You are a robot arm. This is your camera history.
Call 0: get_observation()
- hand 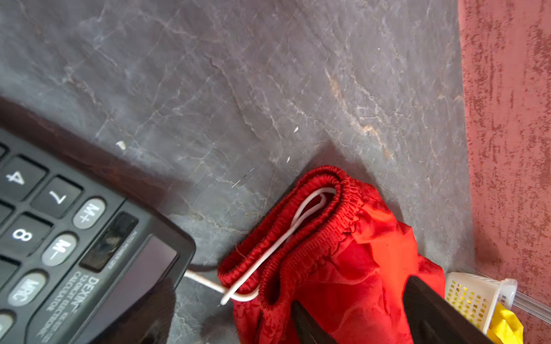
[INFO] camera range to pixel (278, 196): 0.24 m
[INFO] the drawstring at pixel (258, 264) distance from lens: 0.21 m
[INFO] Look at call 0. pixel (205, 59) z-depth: 0.17 m
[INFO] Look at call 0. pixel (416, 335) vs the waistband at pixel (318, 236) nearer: pixel (416, 335)
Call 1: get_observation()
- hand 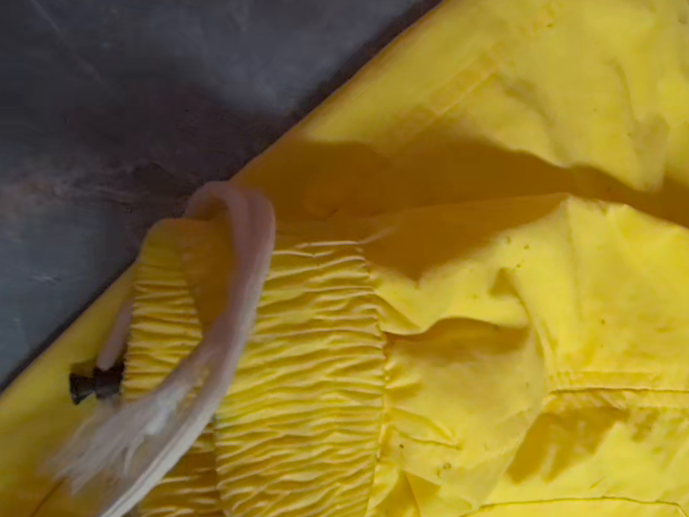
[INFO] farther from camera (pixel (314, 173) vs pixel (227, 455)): pixel (314, 173)
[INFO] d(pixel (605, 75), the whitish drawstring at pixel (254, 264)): 0.20 m
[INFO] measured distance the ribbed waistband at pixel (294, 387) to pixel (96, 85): 0.09 m
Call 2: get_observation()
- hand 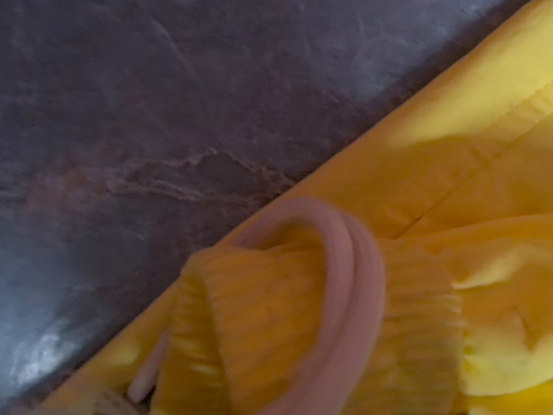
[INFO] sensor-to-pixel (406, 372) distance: 0.07 m
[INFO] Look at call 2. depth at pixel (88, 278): 0.10 m
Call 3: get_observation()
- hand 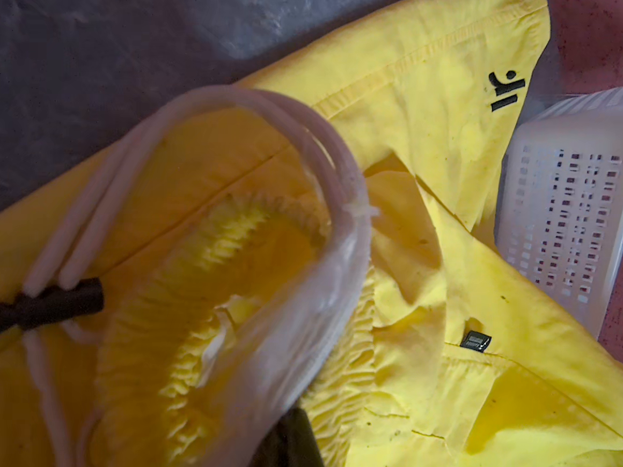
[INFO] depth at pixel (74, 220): 0.09 m
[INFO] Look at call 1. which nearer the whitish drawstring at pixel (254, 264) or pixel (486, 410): the whitish drawstring at pixel (254, 264)
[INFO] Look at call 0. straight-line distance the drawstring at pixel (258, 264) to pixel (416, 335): 0.14 m
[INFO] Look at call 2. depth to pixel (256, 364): 0.07 m
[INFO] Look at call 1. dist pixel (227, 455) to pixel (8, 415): 0.06 m
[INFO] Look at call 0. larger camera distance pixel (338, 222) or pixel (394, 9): pixel (394, 9)
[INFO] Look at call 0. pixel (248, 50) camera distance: 0.19 m
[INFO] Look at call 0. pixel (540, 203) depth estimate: 0.48 m
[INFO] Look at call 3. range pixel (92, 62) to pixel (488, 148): 0.30 m
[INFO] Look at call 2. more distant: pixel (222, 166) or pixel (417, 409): pixel (222, 166)
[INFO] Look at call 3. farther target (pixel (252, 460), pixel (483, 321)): pixel (483, 321)
